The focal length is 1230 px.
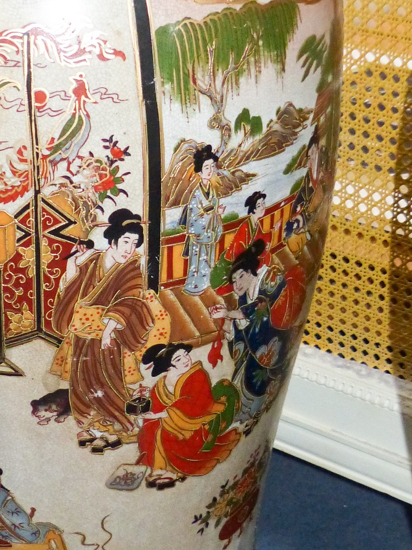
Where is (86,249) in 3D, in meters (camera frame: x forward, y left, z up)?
(0.96, 0.09, 0.02)

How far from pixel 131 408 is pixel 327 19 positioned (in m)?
0.37

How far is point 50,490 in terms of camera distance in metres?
1.09

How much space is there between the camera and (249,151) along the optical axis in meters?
0.99

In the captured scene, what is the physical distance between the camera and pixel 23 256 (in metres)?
0.96

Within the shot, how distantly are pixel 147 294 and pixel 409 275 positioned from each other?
0.77 meters

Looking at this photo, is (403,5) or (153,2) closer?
(153,2)

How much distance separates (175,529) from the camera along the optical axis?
1.17m

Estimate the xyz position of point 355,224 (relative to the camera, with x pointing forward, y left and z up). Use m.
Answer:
(1.72, -0.21, 0.07)

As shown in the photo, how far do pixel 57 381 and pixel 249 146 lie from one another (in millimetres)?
250

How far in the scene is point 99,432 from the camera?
41.6 inches

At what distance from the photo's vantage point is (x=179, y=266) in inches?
39.2

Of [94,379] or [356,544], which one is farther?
[356,544]

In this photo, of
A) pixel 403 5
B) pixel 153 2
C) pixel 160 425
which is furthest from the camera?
pixel 403 5

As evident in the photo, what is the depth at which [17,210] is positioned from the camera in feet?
3.07

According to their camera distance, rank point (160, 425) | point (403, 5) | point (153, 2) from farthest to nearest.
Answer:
1. point (403, 5)
2. point (160, 425)
3. point (153, 2)

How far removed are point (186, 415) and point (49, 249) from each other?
0.22 metres

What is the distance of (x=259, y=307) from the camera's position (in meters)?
1.09

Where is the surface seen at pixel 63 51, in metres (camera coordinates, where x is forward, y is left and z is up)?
(0.89, 0.10, 0.16)

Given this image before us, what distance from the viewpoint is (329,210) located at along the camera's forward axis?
3.89 ft

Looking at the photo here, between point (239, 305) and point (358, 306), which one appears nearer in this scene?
point (239, 305)

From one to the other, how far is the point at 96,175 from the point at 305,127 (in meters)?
0.20

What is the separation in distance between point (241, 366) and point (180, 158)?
0.24 meters
